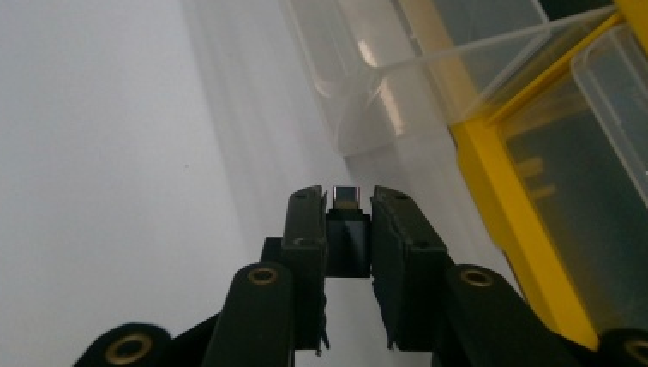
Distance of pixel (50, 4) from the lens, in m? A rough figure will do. Pixel (50, 4) sits about 0.22 meters away.
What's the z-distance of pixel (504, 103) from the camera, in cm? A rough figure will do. That's 18 centimeters.
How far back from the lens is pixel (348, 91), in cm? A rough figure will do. Pixel (348, 91) sits about 12 centimeters away.
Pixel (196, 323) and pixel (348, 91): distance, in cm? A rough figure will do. Looks like 14 centimeters.
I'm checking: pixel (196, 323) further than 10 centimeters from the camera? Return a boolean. True
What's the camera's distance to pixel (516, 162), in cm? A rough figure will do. I'd say 19 centimeters.
